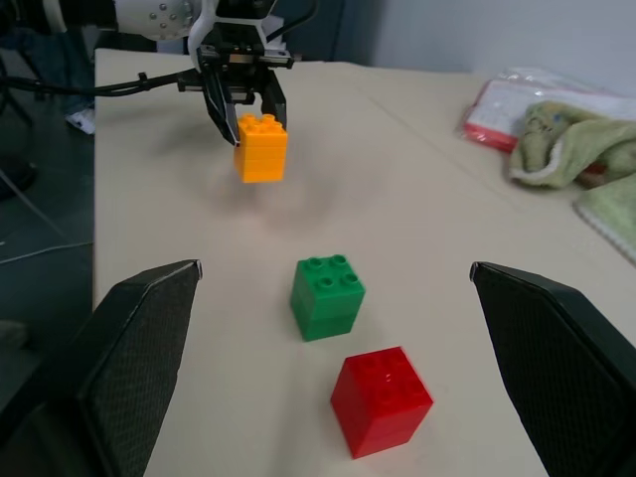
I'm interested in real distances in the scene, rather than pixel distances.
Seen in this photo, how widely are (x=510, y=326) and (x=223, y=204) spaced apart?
266 millimetres

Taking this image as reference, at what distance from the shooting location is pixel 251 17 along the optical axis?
0.307 m

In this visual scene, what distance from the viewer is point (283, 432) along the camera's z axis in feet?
0.611

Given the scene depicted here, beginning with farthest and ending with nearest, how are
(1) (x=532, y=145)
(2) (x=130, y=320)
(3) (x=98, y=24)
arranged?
(1) (x=532, y=145), (3) (x=98, y=24), (2) (x=130, y=320)

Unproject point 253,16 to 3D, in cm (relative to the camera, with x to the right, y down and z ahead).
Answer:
(-4.8, -17.4, 30.7)

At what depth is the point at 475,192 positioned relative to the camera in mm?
416

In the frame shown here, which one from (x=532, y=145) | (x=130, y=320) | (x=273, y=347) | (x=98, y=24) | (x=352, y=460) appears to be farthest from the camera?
(x=532, y=145)

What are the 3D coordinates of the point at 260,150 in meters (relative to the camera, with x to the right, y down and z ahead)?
(-0.037, -0.059, 0.269)

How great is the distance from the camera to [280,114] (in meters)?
0.302

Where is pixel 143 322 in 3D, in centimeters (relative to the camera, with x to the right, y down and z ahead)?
(-3.0, 1.5, 6.8)

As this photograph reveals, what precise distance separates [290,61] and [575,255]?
11.99 inches

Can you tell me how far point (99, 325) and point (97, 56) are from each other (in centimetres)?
60.8

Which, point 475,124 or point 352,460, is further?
point 475,124

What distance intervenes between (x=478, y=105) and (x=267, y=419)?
55.7 cm

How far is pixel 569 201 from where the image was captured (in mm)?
441

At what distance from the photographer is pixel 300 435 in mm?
186

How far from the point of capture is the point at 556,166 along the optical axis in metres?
0.430

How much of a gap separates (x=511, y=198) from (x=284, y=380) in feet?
1.089

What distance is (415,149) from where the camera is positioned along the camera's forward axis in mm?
479

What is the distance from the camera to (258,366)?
0.212 meters

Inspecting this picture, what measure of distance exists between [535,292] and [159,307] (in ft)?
0.239

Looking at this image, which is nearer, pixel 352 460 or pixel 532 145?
pixel 352 460
